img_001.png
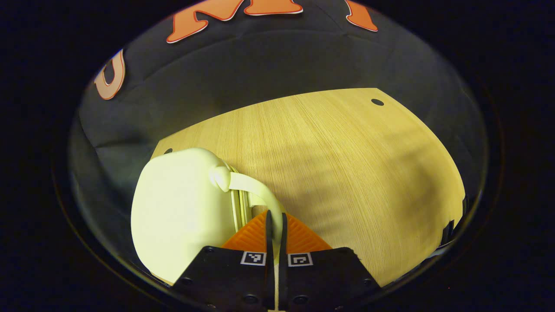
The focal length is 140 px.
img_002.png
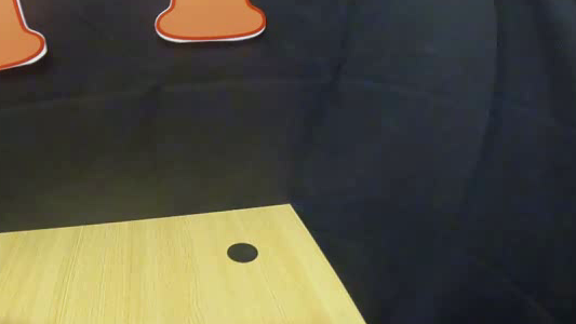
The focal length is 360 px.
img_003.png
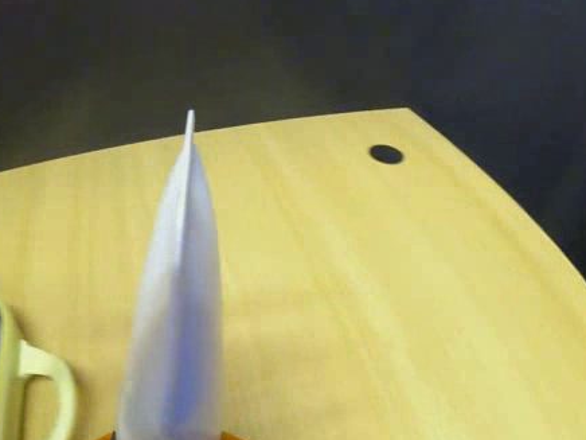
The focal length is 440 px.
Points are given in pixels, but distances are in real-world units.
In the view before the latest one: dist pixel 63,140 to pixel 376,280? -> Approx. 0.728 m
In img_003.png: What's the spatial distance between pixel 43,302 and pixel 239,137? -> Approx. 0.410 m
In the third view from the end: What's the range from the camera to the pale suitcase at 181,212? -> Approx. 0.135 m
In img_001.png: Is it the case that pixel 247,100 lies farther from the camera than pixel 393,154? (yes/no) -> Yes
